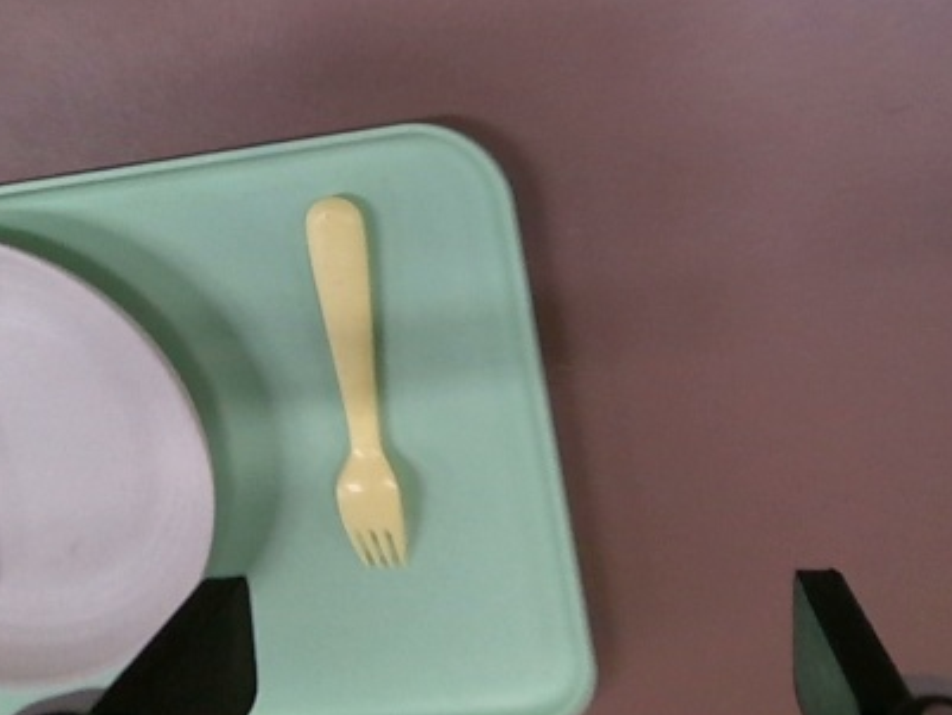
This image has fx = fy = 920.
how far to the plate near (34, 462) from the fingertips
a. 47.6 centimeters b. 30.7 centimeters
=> b.
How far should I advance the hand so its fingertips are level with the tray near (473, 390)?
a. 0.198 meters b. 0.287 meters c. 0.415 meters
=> a.
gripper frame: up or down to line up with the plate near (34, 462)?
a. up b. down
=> b.
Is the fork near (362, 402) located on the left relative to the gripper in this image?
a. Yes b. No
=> a.
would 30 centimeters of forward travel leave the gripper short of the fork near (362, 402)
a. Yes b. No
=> b.
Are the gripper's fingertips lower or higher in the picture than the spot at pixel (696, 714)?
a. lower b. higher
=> b.
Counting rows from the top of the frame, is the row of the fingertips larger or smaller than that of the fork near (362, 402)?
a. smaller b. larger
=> b.
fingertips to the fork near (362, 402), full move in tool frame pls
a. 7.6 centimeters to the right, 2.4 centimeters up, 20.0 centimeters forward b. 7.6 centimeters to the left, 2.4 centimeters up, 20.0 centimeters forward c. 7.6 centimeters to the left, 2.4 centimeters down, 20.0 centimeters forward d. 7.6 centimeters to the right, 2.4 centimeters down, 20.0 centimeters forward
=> c.
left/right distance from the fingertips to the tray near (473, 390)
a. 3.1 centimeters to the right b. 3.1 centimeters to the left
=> b.
